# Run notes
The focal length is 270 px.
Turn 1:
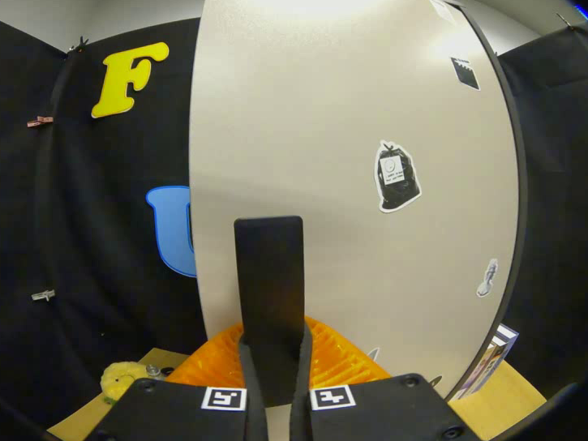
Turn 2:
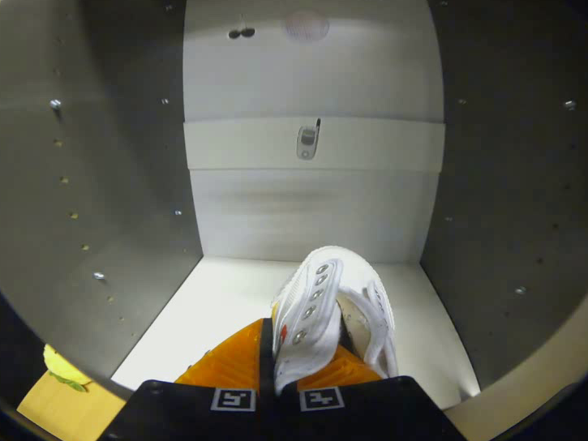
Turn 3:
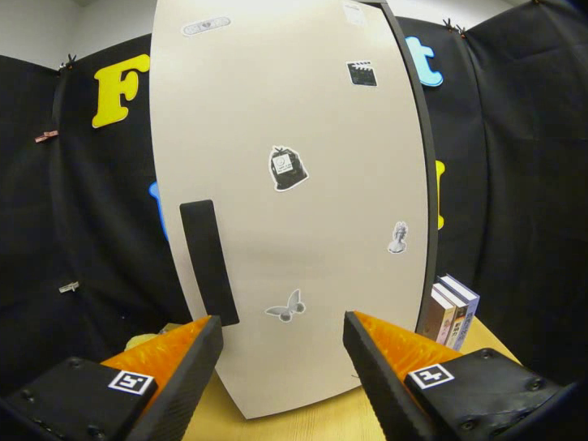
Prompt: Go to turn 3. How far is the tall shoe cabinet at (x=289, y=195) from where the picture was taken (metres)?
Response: 0.302

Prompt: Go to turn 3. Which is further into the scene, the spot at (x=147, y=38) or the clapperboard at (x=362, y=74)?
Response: spot at (x=147, y=38)

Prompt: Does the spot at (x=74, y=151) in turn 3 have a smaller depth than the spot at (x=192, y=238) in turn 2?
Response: No.

